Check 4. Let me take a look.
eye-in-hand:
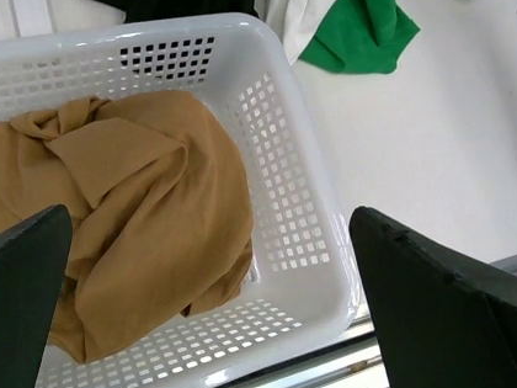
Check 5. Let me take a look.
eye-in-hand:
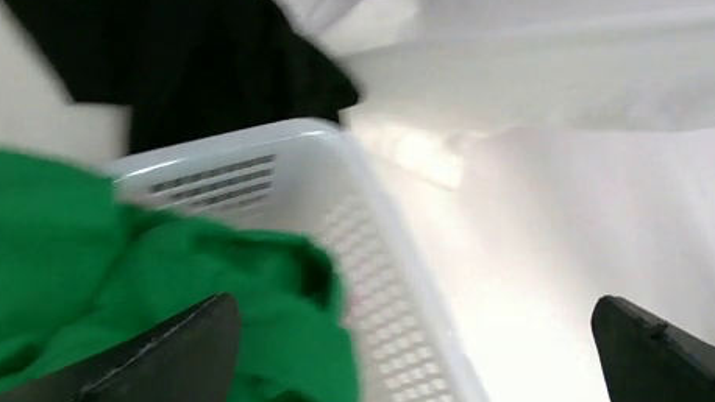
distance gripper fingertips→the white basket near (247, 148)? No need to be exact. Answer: 0.23 m.
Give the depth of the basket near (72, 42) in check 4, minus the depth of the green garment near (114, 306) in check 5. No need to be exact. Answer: 0.06 m.
